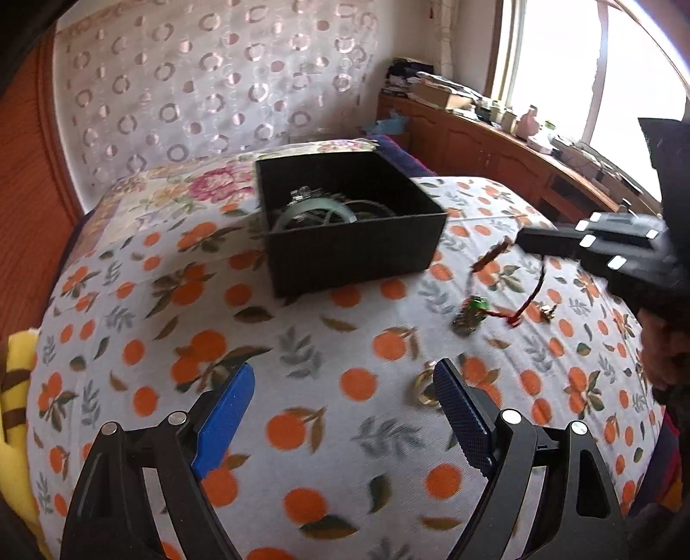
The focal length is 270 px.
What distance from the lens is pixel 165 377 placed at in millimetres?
135

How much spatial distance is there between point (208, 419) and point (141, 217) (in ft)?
3.141

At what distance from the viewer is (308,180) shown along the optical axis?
0.244m

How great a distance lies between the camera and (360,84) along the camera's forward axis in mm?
1582

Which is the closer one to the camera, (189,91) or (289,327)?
(289,327)

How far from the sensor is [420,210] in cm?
20.1

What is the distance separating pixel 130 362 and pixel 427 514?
0.207 meters

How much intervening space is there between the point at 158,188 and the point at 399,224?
1.109 metres

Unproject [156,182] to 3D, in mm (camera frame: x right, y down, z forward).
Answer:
(-811, -478, 857)

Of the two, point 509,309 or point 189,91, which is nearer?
point 509,309

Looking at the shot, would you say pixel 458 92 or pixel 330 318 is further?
pixel 458 92

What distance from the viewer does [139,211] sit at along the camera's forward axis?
2.334 ft

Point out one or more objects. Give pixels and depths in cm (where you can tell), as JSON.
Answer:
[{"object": "gold ring", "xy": [421, 390]}, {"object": "black open box", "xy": [345, 219]}, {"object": "bedspread", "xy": [301, 344], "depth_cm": 16.2}, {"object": "wooden cabinet", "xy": [497, 145], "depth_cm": 107.2}, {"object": "yellow cloth", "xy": [16, 388]}, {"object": "red cord necklace", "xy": [513, 320]}]

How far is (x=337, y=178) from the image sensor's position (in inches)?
9.87

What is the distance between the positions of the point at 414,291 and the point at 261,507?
176 mm

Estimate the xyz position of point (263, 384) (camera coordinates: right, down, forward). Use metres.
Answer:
(-0.047, 0.053, 0.142)

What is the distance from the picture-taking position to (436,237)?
0.185 meters

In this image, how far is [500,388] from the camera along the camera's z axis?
0.146 meters
